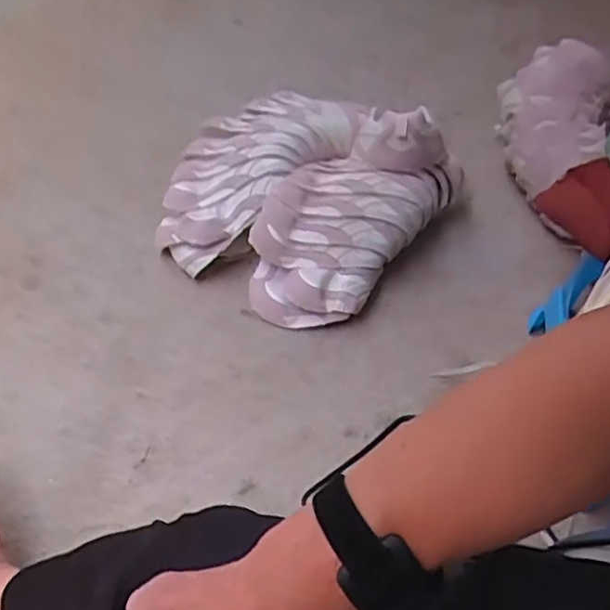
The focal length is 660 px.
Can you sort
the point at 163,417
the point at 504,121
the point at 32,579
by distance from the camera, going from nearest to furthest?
the point at 32,579, the point at 163,417, the point at 504,121

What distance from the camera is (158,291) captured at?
998 millimetres

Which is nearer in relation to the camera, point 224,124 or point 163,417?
point 163,417

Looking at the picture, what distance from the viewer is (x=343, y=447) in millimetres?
834

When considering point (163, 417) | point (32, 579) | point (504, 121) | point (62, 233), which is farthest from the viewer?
point (504, 121)

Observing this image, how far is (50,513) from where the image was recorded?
2.580 feet

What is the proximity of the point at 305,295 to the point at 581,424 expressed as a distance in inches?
26.59

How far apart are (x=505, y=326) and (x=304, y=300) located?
31.7 centimetres

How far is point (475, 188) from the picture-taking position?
1.130m

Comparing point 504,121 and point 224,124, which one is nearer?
point 224,124

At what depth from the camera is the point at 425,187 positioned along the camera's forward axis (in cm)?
100.6

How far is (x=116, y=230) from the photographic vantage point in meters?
1.072

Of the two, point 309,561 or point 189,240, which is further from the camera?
point 189,240

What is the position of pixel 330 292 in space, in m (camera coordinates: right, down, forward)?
(0.037, -0.019, 0.942)

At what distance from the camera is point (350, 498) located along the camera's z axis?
31.8 cm

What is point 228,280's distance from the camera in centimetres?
101.6

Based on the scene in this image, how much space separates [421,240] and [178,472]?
0.554 metres

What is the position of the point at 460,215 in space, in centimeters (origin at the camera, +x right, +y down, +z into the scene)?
(26.3, -15.1, 111.6)

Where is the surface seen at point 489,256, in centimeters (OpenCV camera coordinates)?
(31.7, -8.3, 113.1)

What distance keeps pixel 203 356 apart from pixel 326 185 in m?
0.309

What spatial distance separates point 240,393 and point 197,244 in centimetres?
24.2

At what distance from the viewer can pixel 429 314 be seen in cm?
99.0

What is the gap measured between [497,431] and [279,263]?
2.276 feet
